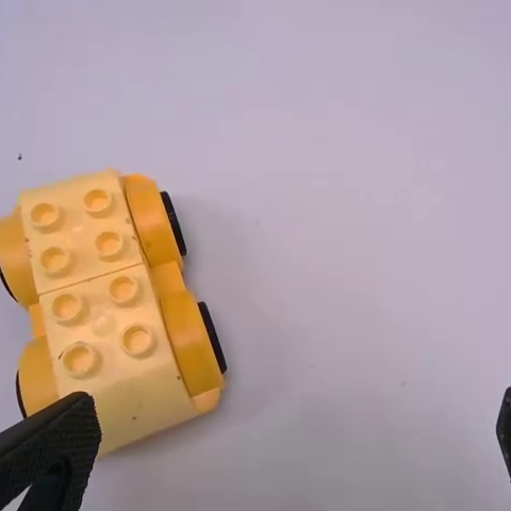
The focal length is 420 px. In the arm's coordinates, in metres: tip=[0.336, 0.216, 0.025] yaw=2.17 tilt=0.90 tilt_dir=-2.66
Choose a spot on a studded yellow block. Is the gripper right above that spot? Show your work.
Studded yellow block: pixel (87, 256)
Going straight down, the gripper lands at: (273, 429)
Gap right in the image ≈ -0.062 m
Gap up in the image ≈ 0.047 m
Image right, in the arm's axes = (cos(yaw), sin(yaw)) = (cos(2.17), sin(2.17)) = (-0.564, 0.826)
Image up, in the arm's axes = (-sin(yaw), cos(yaw)) = (-0.826, -0.564)
Move = gap right * image right + gap up * image up = -0.062 * (-0.564, 0.826) + 0.047 * (-0.826, -0.564) = (-0.004, -0.078) m
Target = tip + move = (0.336, 0.216) + (-0.004, -0.078) = (0.332, 0.138) m
Length of the move = sqrt((-0.004)^2 + (-0.078)^2) = 0.078 m
Lined up (within 0.02 m)? 0.078 >= 0.02, so no
